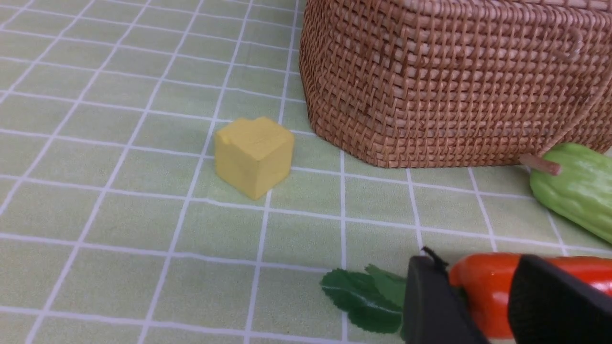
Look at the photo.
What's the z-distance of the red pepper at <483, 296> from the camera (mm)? 198
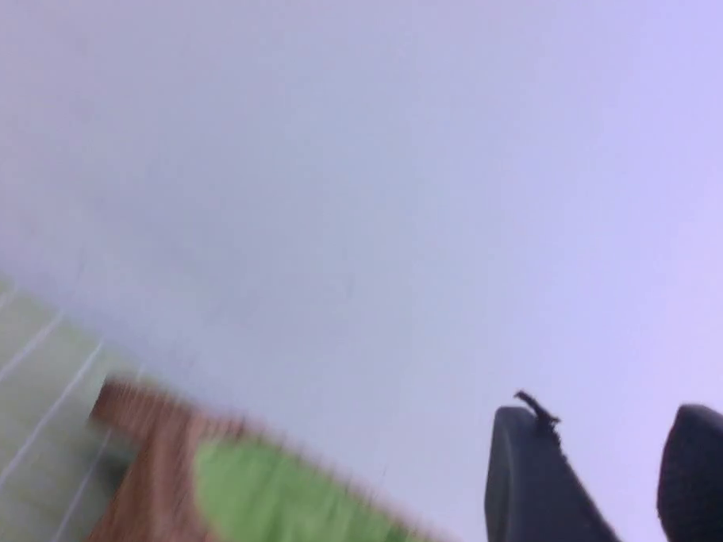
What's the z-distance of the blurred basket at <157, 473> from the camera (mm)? 309
